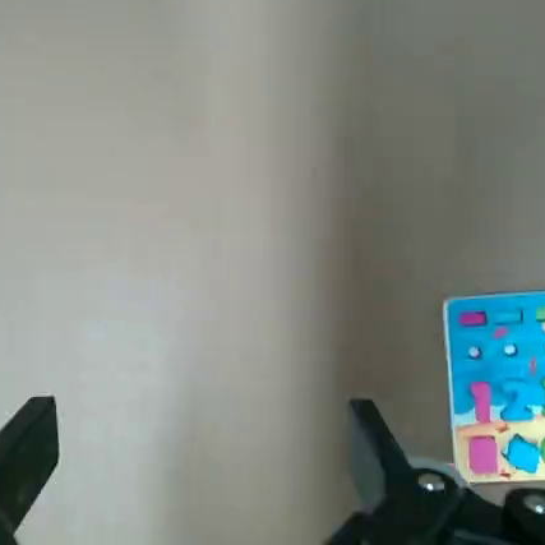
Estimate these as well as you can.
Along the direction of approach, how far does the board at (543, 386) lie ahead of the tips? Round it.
Close to 12 in.
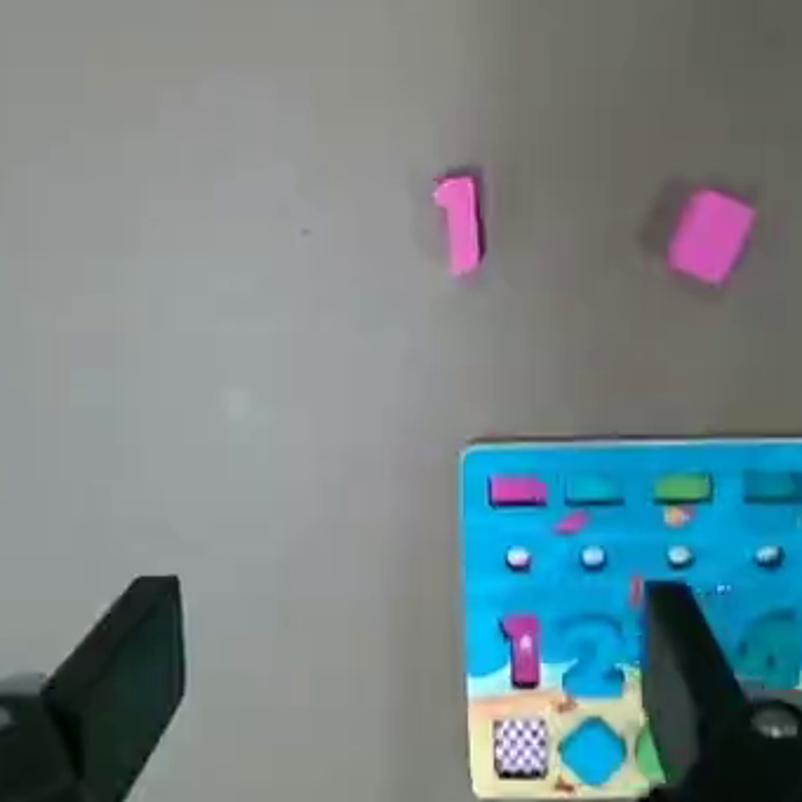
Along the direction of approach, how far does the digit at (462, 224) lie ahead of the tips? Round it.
Close to 8 in.
